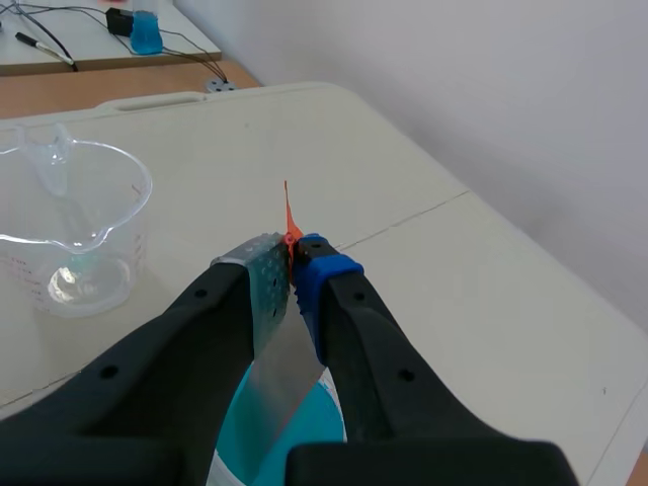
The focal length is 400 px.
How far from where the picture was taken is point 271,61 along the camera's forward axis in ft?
2.954

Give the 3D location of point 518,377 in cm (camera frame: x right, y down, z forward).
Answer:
(16.1, 11.7, 33.5)

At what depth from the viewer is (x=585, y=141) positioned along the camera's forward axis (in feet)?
1.634

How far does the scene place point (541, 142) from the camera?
53.9cm

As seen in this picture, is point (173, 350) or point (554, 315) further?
point (554, 315)

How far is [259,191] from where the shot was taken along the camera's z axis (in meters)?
0.397

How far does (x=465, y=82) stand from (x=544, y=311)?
36.3 cm

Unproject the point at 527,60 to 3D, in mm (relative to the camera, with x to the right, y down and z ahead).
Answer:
(258, -237, 515)

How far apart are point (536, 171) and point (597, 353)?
0.276 m

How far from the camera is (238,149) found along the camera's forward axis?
43.2 centimetres

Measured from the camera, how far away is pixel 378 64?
0.691m

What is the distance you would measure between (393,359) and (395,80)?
2.247ft

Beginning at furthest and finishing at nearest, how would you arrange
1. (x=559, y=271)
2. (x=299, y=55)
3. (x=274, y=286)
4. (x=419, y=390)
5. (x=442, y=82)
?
(x=299, y=55)
(x=442, y=82)
(x=559, y=271)
(x=274, y=286)
(x=419, y=390)

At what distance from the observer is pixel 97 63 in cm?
83.2

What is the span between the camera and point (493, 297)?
39.0cm

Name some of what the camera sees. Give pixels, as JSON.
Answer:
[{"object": "blue solution", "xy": [289, 430]}, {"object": "orange handle", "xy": [293, 228]}, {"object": "plate", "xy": [312, 425]}]

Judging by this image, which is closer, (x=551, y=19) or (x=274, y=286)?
(x=274, y=286)

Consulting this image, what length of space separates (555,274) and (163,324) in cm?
46.1
